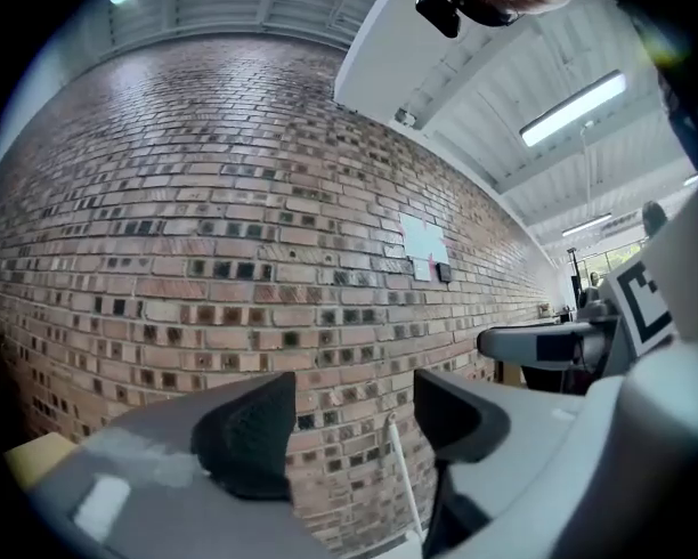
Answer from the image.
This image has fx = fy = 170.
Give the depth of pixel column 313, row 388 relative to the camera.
42.3 centimetres
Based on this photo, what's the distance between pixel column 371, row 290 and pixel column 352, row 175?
50.7 centimetres
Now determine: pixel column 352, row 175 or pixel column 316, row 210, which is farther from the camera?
Pixel column 352, row 175
